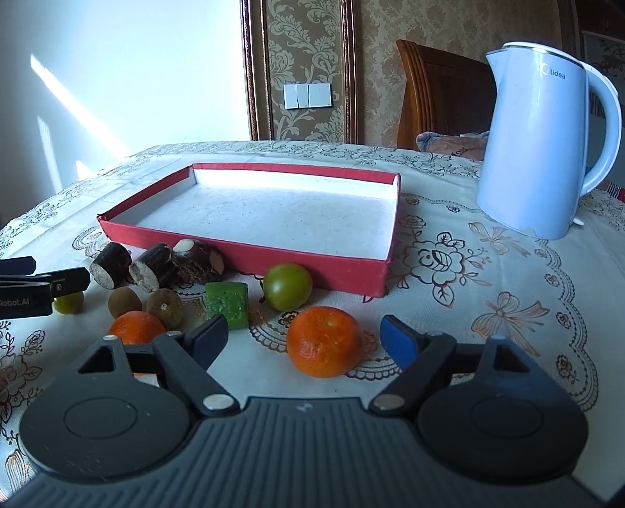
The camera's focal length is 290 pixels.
Taking depth into account, the orange seen at (324, 341) and the red tray seen at (242, 256) are 11 cm apart.
The spot at pixel (336, 133) lies at a distance from the spot at pixel (293, 369) of about 103 cm.
Of the orange seen at (324, 341) and the spot at pixel (207, 42), the one nearer the lens is the orange seen at (324, 341).
Comparing the spot at pixel (336, 133) with the spot at pixel (266, 318), the nearer to the camera is the spot at pixel (266, 318).
The camera sees the red tray seen at (242, 256) at a depth of 23 cm.
The distance between the lens and the spot at pixel (434, 442) is 4 cm.
The vector from the spot at pixel (207, 130) to the spot at pixel (207, 42) has a length of 33 cm.
Looking through the camera, the spot at pixel (293, 369) is about 16 cm away.
